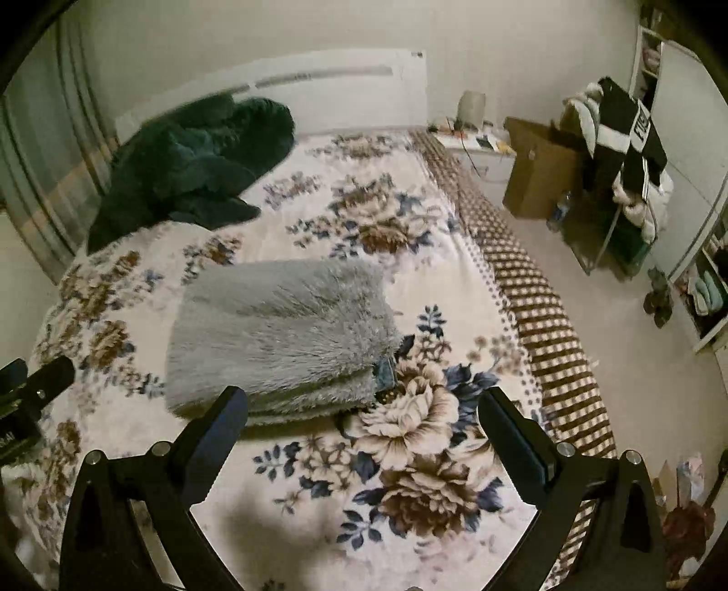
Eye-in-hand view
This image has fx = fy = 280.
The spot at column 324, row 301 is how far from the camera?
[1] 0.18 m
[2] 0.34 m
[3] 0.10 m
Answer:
[2]
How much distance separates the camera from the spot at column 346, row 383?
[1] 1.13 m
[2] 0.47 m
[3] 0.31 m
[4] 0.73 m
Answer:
[3]
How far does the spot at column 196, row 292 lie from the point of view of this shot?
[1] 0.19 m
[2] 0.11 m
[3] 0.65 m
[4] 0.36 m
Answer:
[4]
